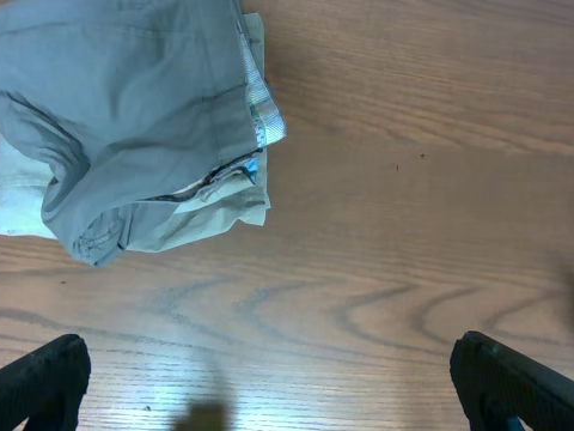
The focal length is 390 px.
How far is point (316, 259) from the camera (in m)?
0.460
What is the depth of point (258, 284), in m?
0.448
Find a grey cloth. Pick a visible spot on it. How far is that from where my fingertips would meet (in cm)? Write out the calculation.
Where the fingertips would meet: at (267, 353), depth: about 9.5 cm
Grey cloth: at (105, 78), depth: about 38.5 cm
Forward = object depth - fingertip depth = 38.5 - 9.5 = 29.0 cm
Right of the fingertips: about -16.4 cm
Down from the fingertips: about -17.1 cm
Distance = sqrt(forward^2 + right^2 + down^2) = sqrt(29.0^2 + (-16.4)^2 + (-17.1)^2) = 37.4 cm
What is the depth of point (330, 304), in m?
0.456
